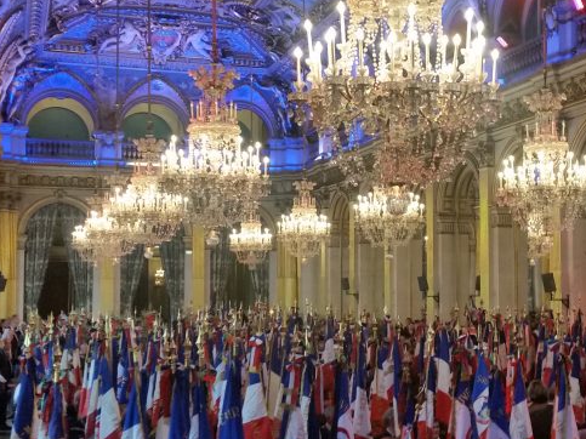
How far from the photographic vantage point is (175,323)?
25.5 meters

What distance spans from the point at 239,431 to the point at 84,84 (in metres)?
27.9

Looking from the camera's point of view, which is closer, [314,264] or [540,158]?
[540,158]

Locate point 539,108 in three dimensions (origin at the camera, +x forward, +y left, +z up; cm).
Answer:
(1230, -325, 147)

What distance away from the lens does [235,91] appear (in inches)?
1303

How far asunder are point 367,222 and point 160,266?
17.5 meters

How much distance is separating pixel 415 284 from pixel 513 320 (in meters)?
9.31

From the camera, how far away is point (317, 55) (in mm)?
9059

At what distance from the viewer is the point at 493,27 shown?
1953 centimetres

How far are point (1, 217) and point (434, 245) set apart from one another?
15.0 metres

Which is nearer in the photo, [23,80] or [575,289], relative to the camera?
[575,289]

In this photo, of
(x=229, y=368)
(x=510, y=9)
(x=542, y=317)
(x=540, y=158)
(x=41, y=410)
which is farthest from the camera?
(x=510, y=9)

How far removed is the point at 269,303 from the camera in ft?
109

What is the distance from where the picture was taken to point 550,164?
12811mm

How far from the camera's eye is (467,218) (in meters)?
22.8

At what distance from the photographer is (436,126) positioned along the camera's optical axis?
8.97 meters

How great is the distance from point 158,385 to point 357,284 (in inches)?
731

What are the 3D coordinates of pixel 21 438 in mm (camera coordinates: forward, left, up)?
(6662, 1822, -1481)

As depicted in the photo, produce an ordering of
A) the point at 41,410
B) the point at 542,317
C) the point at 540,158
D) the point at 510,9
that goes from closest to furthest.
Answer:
1. the point at 41,410
2. the point at 540,158
3. the point at 542,317
4. the point at 510,9

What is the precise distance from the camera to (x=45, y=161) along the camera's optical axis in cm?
3151

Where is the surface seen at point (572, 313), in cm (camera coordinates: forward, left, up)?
(1722, -518, -175)

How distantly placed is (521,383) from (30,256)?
27711 mm

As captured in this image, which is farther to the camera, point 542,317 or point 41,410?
point 542,317
